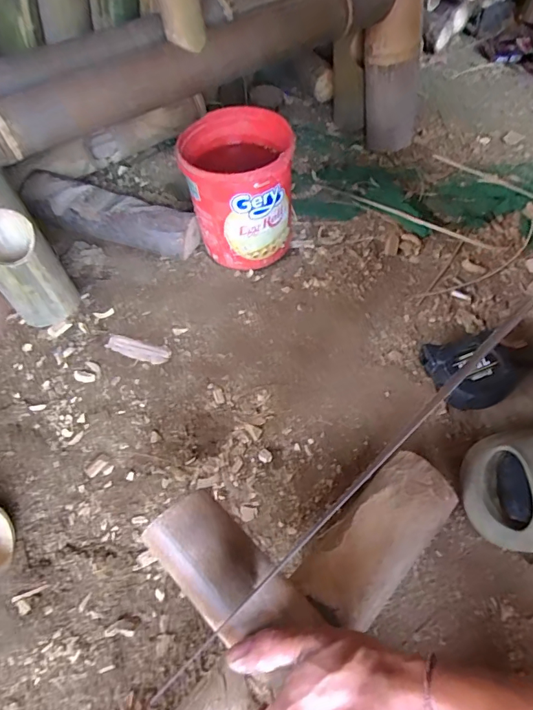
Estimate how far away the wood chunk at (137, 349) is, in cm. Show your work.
Endpoints: (107, 341), (169, 358)
Real span ≈ 8.3 cm
Span in the image = √((169 − 107)² + (358 − 341)²) = 64 px
Focal length ≈ 430 px
Depth = focal length × real span ÷ span in the image = 430 × 8.3 ÷ 64 = 55.8 cm
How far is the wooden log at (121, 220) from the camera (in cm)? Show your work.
Endpoints: (20, 191), (201, 243)
Real span ≈ 27.9 cm
Span in the image = √((201 − 20)² + (243 − 191)²) = 188 px
Depth = focal length × real span ÷ span in the image = 430 × 27.9 ÷ 188 = 63.8 cm
